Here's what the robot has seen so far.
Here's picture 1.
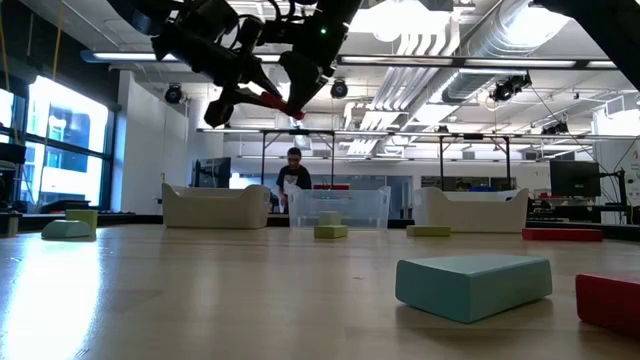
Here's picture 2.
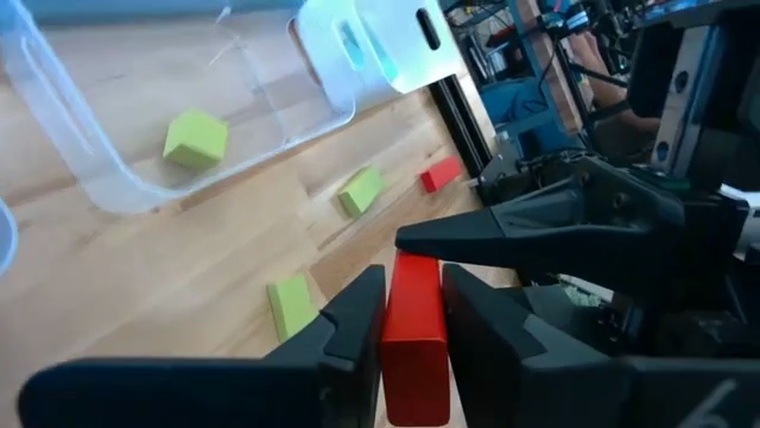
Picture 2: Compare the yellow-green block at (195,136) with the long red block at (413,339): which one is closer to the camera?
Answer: The long red block
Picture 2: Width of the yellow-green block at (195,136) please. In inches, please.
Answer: 1.7 inches
